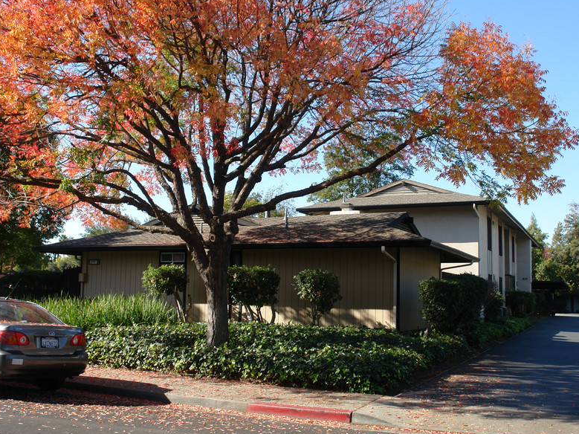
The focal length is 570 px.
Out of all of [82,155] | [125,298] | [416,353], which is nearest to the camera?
[82,155]

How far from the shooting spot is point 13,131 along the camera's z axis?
427 inches

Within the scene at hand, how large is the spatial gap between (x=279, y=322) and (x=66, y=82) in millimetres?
9853

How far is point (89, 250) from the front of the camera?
63.1 feet

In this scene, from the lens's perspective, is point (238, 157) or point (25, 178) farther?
point (238, 157)

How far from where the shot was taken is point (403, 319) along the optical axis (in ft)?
55.9

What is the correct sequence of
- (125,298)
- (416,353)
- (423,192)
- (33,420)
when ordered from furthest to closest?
(423,192)
(125,298)
(416,353)
(33,420)

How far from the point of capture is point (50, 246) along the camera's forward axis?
19.5 m

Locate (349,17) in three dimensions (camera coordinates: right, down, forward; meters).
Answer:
(1.16, -3.87, 11.13)

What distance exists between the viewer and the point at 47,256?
47362 millimetres

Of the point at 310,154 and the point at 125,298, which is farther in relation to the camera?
the point at 125,298

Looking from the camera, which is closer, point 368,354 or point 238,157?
point 368,354

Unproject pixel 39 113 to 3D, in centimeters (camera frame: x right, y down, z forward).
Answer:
(-440, -182, 985)

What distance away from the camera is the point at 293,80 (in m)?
10.0

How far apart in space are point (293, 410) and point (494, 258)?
2416 centimetres

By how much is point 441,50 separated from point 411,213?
54.4ft

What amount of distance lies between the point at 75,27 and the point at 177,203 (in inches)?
171

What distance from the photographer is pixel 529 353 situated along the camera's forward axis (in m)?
15.9

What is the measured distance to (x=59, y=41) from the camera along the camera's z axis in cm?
957

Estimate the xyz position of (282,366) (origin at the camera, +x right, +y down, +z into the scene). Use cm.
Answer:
(-12, 264, 1002)

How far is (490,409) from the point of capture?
28.4 feet

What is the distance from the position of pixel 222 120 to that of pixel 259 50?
151 cm

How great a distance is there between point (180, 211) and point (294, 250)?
19.6 feet
